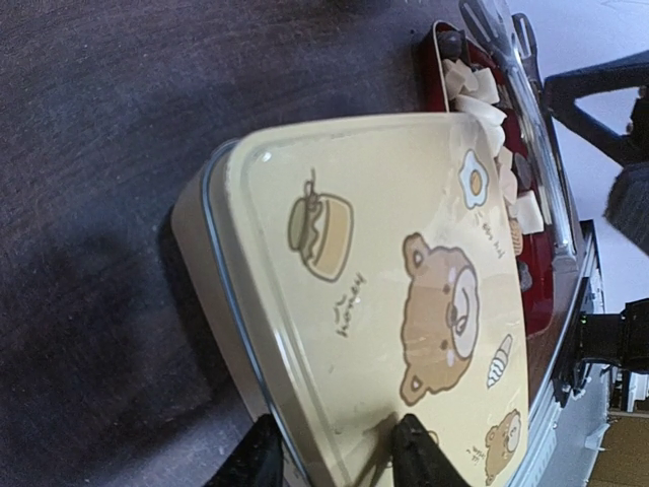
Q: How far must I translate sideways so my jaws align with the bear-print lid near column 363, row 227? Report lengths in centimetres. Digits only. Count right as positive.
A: 0.6
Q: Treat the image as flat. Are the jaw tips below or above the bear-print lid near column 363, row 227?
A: below
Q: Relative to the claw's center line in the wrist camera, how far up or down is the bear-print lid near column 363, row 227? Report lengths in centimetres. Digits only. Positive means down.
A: -5.7
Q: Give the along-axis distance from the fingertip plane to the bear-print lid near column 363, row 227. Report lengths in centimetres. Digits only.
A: 1.8
